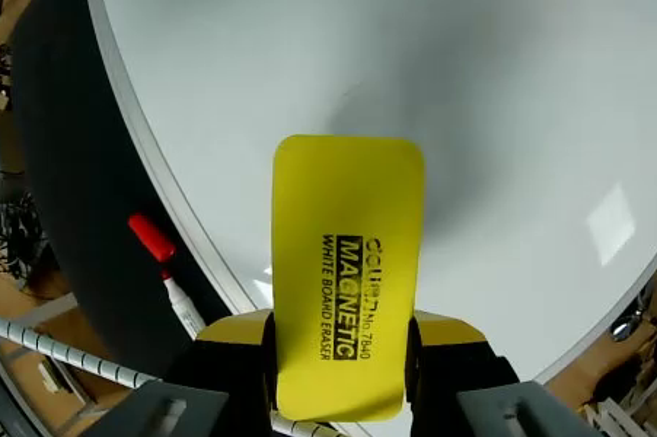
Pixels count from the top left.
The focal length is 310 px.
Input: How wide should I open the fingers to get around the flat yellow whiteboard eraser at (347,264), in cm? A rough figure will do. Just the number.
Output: 5
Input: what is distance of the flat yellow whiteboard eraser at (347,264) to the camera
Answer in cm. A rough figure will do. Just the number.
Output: 9
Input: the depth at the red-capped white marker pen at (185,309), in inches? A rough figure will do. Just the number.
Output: 7
